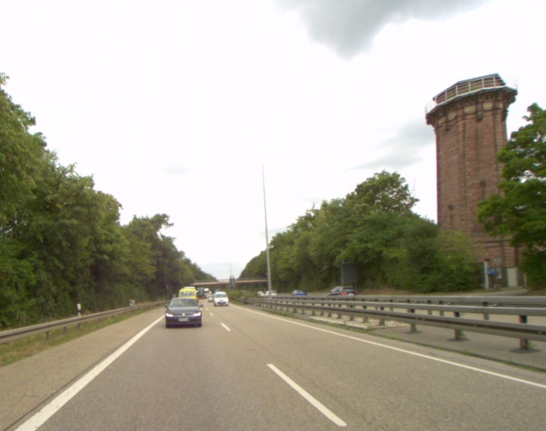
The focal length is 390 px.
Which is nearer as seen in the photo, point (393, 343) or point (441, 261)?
point (393, 343)

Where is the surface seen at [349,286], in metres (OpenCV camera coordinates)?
(11.80, 11.77, 66.46)

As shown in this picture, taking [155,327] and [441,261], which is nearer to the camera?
[155,327]

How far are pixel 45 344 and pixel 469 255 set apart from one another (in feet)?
145

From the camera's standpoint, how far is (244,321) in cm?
2215

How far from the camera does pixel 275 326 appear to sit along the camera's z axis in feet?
60.8

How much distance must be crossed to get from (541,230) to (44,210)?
112ft

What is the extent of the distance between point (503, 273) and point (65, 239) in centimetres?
4044

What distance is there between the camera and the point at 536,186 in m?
28.2

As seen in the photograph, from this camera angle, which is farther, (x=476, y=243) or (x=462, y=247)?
(x=476, y=243)

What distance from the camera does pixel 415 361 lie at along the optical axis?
369 inches

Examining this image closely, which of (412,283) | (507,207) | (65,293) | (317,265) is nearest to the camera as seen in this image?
(65,293)

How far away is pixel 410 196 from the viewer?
224 feet

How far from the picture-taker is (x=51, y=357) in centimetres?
936

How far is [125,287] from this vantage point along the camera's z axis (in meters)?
43.6

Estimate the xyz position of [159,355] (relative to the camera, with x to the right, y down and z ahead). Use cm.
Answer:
(-308, 375, 968)

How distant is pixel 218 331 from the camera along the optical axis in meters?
16.5

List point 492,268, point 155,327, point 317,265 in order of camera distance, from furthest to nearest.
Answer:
1. point 317,265
2. point 492,268
3. point 155,327

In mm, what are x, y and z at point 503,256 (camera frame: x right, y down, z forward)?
(24439, 5158, 49654)

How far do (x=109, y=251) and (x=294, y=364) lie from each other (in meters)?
23.1

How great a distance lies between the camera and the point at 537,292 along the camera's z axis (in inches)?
1240

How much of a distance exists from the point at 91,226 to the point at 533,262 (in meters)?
30.6

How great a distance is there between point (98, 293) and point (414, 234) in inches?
1278
